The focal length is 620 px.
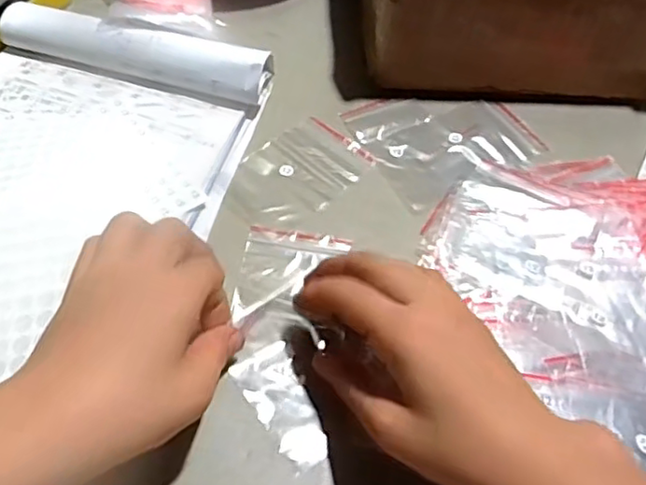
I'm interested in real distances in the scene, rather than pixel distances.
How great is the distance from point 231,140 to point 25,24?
19.3 cm

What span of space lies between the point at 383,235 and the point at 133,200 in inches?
6.62

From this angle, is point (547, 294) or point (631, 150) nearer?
point (547, 294)

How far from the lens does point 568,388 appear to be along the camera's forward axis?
0.377 meters

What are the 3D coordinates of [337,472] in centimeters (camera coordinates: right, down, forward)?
(0.6, 11.5, 33.8)

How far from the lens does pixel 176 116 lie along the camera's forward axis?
450 mm

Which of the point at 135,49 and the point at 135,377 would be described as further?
the point at 135,49

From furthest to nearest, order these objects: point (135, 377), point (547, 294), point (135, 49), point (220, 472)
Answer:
point (135, 49), point (547, 294), point (220, 472), point (135, 377)

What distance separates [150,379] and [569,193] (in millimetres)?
319

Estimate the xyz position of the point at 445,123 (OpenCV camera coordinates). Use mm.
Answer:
(95, -96, 490)

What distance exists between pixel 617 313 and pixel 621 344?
20 millimetres

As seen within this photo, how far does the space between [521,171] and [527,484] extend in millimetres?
251

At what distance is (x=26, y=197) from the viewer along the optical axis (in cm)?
37.9

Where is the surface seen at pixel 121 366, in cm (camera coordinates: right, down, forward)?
(-9.0, 5.3, 27.9)

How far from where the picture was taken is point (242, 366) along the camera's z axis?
0.364 metres

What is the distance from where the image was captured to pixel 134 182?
412 mm

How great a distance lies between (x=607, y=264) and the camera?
0.418m

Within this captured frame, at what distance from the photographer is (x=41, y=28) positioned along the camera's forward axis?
462mm

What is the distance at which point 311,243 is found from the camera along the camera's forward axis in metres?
0.418

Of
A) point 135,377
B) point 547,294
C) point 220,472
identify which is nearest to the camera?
point 135,377

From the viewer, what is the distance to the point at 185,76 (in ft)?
1.466

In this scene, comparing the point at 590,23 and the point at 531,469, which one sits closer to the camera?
the point at 531,469

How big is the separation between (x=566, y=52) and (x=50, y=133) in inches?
15.78
